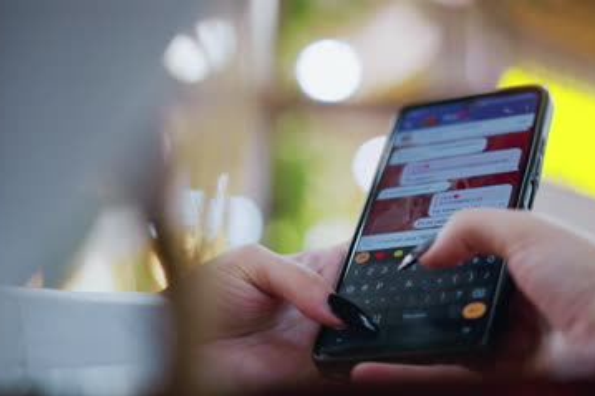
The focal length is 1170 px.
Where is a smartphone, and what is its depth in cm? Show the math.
Pixel: (416, 212)
Edges: (380, 358), (499, 90)
Size in the image = sqrt((499 - 380)^2 + (358 - 90)^2) = 293 px
Real size: about 15.0 cm
Depth = focal length * real size / size in the image = 1170 * 15.0 / 293 = 59.9 cm
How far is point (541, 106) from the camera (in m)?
0.626
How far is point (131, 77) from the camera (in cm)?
65.3
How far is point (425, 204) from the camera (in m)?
0.606
